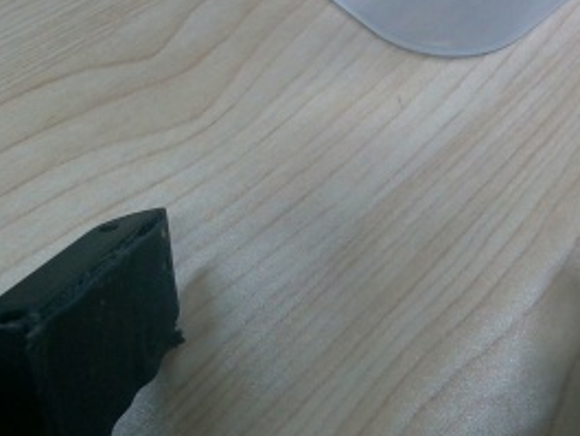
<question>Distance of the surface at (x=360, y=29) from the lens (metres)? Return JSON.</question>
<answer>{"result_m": 0.160}</answer>
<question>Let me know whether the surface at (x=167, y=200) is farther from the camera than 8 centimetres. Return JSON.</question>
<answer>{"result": true}</answer>
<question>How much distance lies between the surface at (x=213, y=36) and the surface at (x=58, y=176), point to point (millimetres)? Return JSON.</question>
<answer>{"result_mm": 67}</answer>
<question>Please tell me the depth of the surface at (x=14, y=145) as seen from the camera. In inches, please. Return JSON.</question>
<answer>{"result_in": 6.2}</answer>
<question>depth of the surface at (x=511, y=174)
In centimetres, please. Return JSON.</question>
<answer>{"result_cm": 13.2}</answer>
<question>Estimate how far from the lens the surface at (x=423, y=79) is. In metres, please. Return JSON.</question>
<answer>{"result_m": 0.149}</answer>
